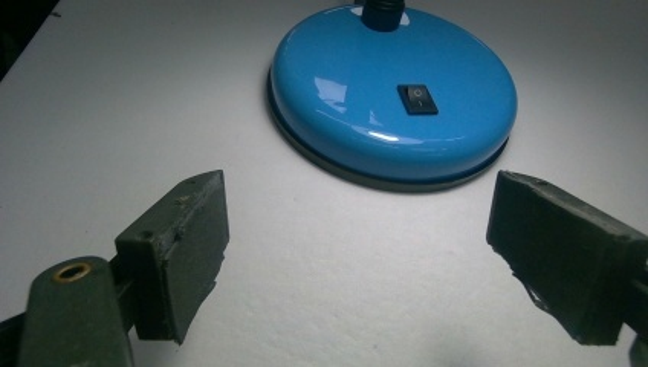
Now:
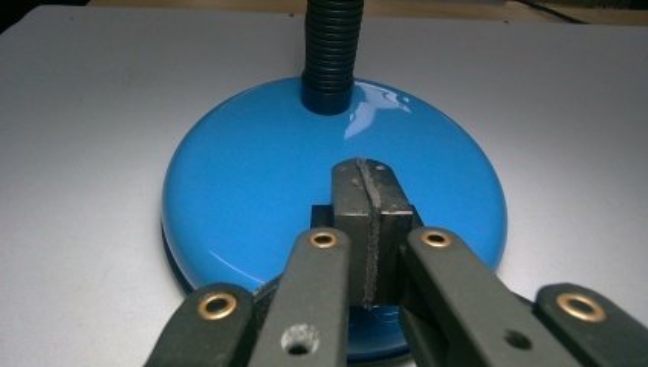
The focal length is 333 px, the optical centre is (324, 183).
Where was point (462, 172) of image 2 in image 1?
[485, 70]
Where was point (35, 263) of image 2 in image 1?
[188, 130]
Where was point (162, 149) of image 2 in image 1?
[251, 60]
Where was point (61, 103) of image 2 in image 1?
[160, 26]
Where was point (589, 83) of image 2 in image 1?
[585, 18]
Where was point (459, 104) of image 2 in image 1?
[477, 33]
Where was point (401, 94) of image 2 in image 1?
[437, 18]
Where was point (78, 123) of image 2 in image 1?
[179, 40]
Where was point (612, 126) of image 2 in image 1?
[599, 51]
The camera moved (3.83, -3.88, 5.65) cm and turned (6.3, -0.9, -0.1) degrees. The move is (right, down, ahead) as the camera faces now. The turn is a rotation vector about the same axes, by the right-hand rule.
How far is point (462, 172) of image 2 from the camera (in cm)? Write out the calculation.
Same point in image 1: (485, 70)
Lens distortion: small
Without the rotation = (485, 70) rotated by (-6.3, 0.9, 0.1) degrees = (487, 109)
Parallax in y = 109 - 172 = -63 px
Pixels from centre = 109 - 183 = -74 px
Depth = (focal length · move down - pixels from centre · move ahead) / parallax = (333 · (-3.88) - (-74) · 5.65) / (-63) = (-1292.04 - (-418.1)) / (-63) = -873.94 / (-63) = 13.9 cm
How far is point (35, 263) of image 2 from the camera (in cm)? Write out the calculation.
Same point in image 1: (188, 130)
Lens distortion: small
Without the rotation = (188, 130) rotated by (-6.3, 0.9, 0.1) degrees = (196, 167)
Parallax in x = 196 - 35 = 161 px
Pixels from centre = 196 - 324 = -128 px
Depth = (focal length · move right - pixels from centre · move ahead) / parallax = (333 · 3.83 - (-128) · 5.65) / 161 = (1275.39 - (-723.2)) / 161 = 1998.59 / 161 = 12.4 cm
